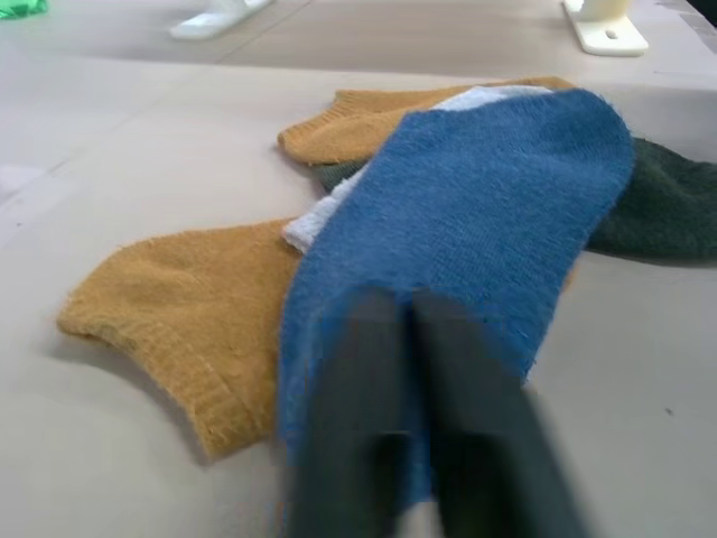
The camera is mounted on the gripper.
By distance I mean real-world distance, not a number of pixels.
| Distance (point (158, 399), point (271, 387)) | 3.4 cm. |
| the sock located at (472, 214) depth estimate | 13.6 cm. |
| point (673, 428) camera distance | 11.6 cm. |
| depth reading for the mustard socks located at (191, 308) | 14.0 cm. |
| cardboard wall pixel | Not visible. |
